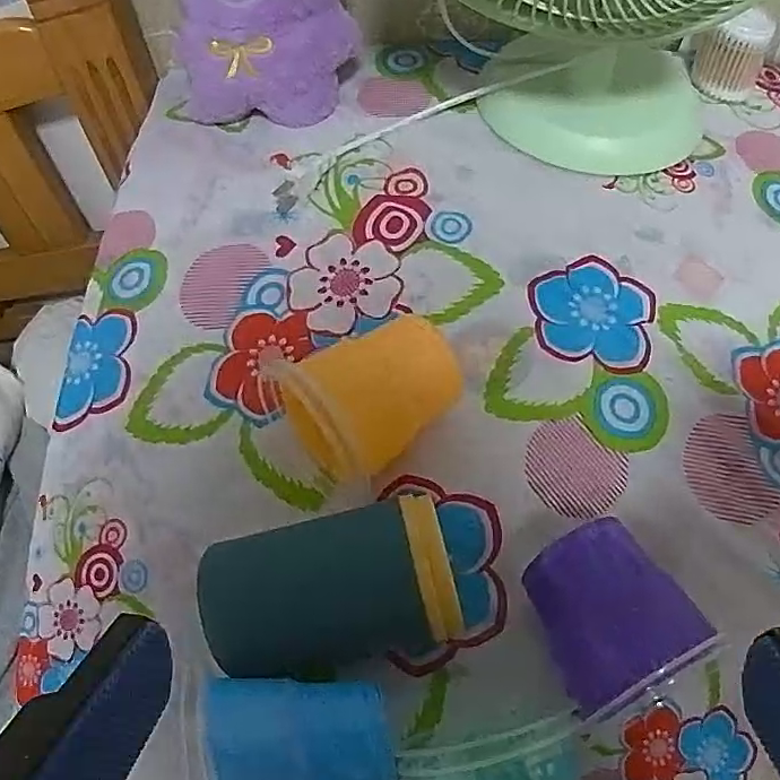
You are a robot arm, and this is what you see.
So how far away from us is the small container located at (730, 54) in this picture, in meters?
0.469 meters.
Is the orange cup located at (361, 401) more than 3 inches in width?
no
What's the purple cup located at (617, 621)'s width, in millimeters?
Around 60 millimeters across.
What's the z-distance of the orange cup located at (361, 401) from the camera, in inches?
12.3 inches from the camera.
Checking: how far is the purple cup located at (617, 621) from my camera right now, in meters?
About 0.266 meters.
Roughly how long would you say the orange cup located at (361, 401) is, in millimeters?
Roughly 89 millimeters.
